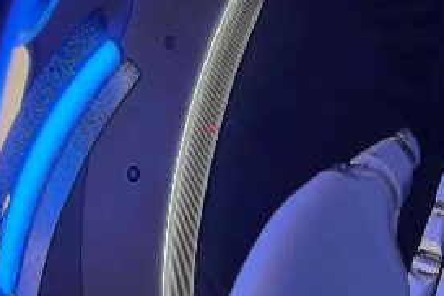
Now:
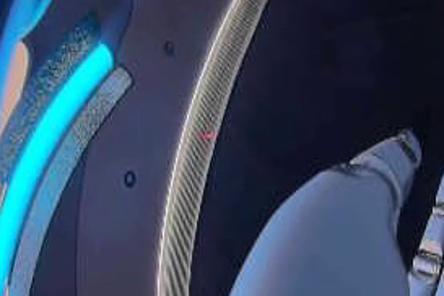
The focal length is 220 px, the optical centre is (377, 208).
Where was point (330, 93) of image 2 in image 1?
[333, 85]
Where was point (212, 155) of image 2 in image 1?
[214, 150]
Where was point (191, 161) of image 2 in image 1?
[194, 156]
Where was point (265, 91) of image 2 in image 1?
[267, 85]
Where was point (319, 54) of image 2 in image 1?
[321, 47]
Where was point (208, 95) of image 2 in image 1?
[210, 89]
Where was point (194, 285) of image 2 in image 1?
[199, 279]
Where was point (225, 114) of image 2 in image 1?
[227, 108]
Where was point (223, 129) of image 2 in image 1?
[225, 123]
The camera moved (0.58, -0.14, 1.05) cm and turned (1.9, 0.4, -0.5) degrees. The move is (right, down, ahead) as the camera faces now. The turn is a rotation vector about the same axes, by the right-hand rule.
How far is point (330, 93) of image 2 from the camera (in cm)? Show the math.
In image 1: (333, 85)
Lens distortion: too large to triangulate
Depth by eye ≈ 77.0 cm
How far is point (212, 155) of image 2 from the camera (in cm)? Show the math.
In image 1: (214, 150)
Lens distortion: too large to triangulate
Depth by eye ≈ 111.2 cm
